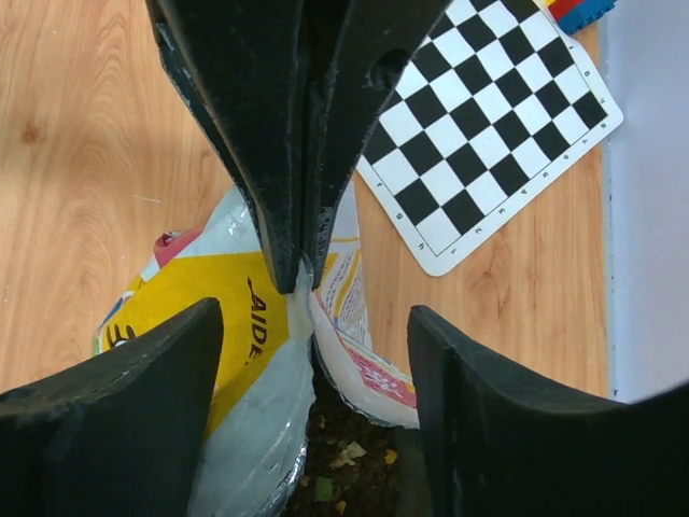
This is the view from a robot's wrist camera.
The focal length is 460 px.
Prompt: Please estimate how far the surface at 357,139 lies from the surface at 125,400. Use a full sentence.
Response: The surface at 125,400 lies at a distance from the surface at 357,139 of about 6.8 centimeters.

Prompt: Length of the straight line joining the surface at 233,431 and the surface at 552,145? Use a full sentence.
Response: A string stretched from the surface at 233,431 to the surface at 552,145 would measure 51.5 centimeters.

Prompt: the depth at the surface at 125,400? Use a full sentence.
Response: From where the picture was taken, the surface at 125,400 is about 8.0 centimeters away.

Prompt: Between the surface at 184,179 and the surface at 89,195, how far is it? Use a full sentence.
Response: Going straight from the surface at 89,195 to the surface at 184,179 covers 7.8 centimeters.

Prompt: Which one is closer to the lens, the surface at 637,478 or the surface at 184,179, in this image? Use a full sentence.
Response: The surface at 637,478 and the surface at 184,179 differ in depth, and the closer of them is the surface at 637,478.

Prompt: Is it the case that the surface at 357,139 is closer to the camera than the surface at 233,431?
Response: yes

